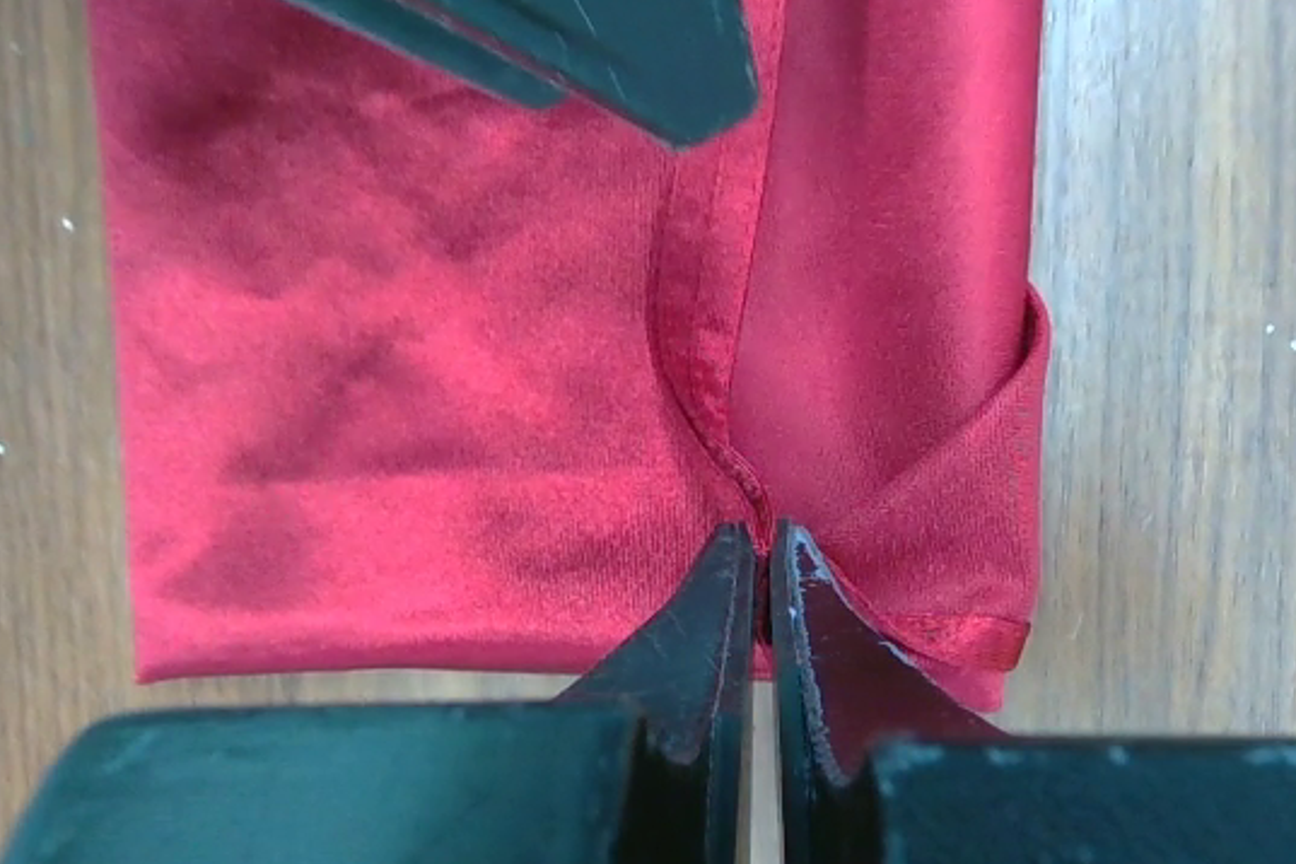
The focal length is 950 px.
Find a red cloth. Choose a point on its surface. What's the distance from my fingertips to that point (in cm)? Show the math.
Where the fingertips would meet: pixel (763, 546), depth ≈ 14.9 cm
Red cloth: pixel (466, 355), depth ≈ 17.4 cm
Ahead = object depth - fingertip depth = 17.4 - 14.9 = 2.5 cm
Right of the fingertips ≈ -5.5 cm
Down from the fingertips ≈ -3.2 cm
Distance = sqrt(ahead^2 + right^2 + down^2) = sqrt(2.5^2 + (-5.5)^2 + (-3.2)^2) = 6.8 cm
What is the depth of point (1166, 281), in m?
0.167
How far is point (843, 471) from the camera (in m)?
0.161
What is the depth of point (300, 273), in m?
0.177
